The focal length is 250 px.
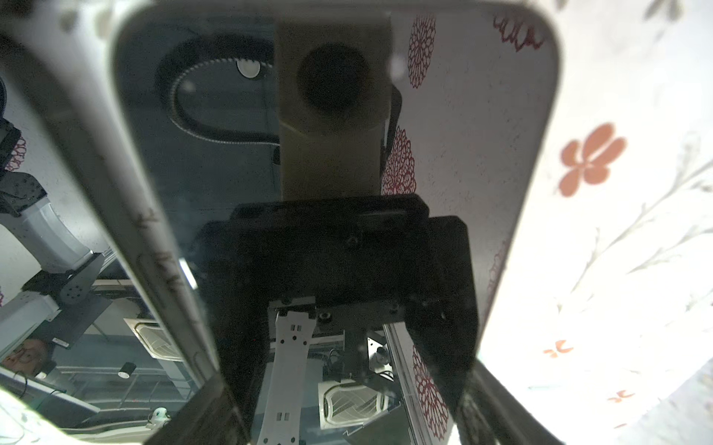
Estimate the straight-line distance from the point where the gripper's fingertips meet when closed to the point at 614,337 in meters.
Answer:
0.107

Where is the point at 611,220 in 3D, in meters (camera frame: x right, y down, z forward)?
(0.076, 0.001, 0.073)

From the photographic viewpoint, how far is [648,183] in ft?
0.222

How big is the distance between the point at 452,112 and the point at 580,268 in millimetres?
65

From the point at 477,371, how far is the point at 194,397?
8.1 cm

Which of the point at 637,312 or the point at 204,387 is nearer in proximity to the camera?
the point at 204,387

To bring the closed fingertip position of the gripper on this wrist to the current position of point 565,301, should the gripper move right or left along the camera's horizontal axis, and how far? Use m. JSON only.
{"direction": "right", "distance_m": 0.077}

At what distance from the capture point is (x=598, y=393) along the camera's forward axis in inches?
4.84

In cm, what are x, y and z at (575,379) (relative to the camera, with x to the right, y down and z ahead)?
(10.3, 7.2, 11.6)

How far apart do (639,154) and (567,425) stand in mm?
154

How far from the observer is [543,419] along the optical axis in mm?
135

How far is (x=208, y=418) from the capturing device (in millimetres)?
64

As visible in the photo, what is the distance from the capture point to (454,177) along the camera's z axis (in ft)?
0.245

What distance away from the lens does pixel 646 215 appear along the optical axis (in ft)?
0.238

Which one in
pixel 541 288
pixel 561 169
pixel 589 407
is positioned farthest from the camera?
pixel 589 407

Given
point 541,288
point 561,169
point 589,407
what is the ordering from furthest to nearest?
point 589,407 > point 541,288 > point 561,169

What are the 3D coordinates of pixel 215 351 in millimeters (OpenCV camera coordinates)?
(-43, 39, 77)

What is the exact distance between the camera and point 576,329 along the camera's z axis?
9.8 cm

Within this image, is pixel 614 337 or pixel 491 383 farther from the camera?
pixel 614 337

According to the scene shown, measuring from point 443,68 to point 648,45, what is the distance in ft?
0.133

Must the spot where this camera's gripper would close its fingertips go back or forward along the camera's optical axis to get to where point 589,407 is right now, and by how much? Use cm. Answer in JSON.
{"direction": "forward", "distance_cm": 3.6}

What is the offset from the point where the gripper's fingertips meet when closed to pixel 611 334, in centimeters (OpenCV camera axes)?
(10.5, -0.5, 0.6)

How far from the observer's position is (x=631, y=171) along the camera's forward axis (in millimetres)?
66

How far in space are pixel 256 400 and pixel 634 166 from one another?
12.9cm

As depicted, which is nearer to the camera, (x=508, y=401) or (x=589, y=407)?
(x=508, y=401)

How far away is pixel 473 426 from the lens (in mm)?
77

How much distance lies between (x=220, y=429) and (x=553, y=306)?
0.380ft
